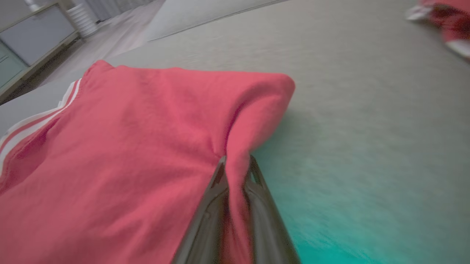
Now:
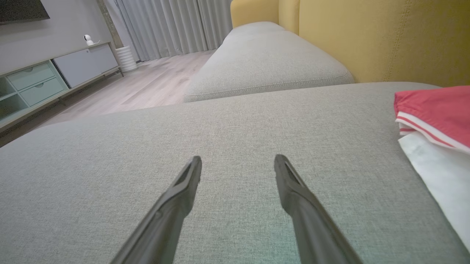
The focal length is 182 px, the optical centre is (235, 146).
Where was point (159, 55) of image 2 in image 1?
[120, 10]
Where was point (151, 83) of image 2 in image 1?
[116, 44]
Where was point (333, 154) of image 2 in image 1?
[315, 62]
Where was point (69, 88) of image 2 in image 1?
[28, 67]
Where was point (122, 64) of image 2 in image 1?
[80, 28]
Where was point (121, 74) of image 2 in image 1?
[82, 41]
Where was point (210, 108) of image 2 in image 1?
[164, 43]
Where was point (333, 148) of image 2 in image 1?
[315, 55]
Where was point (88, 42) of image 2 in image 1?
[32, 7]
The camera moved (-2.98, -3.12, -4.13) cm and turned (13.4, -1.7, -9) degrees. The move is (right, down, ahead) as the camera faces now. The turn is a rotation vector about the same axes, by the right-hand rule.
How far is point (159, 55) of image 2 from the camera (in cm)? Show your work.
Same point in image 1: (120, 10)
Lens distortion: too large to triangulate
Depth ≈ 347.8 cm
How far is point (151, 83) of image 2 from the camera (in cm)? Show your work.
Same point in image 1: (116, 44)
Lens distortion: small
Corrected for the turn = (116, 44) rotated by (-13.4, 1.7, 9) degrees = (147, 81)
Disparity in x = 147 - 151 = -4 px, too small to triangulate
Depth ≈ 207.4 cm
